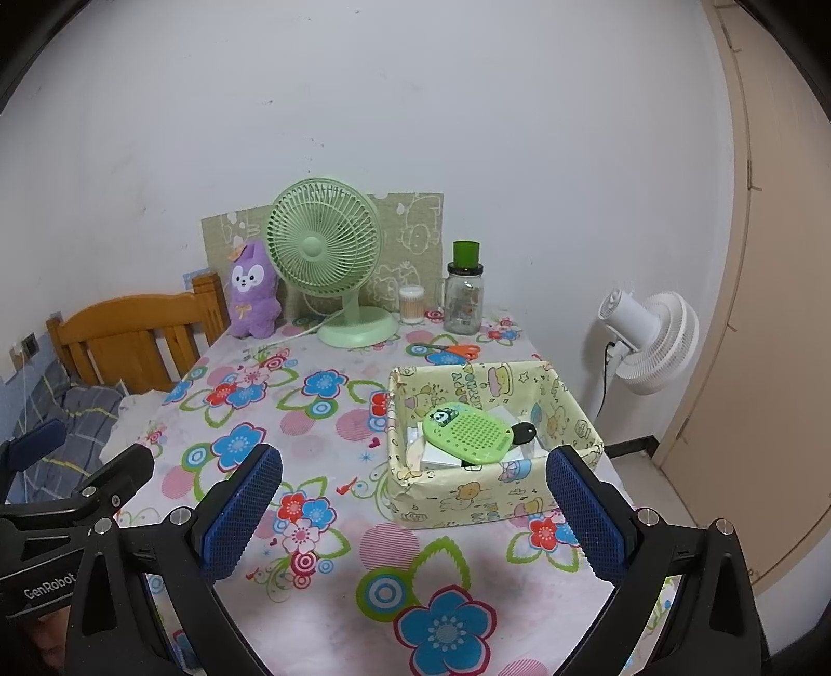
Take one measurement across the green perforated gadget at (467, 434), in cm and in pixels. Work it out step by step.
Real size ~ 9.0 cm
Endpoints: (424, 421), (510, 447)
Size in pixels = sqrt((510 - 424)**2 + (447 - 421)**2) = 90 px
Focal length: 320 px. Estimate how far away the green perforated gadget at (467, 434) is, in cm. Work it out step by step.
Distance from the camera = focal length * real size / size in pixels = 320 * 9.0 / 90 = 32.0 cm
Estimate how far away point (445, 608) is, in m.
0.213
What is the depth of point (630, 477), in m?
1.088
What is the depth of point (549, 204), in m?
0.659
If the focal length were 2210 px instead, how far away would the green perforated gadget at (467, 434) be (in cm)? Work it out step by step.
Distance from the camera = focal length * real size / size in pixels = 2210 * 9.0 / 90 = 221.0 cm
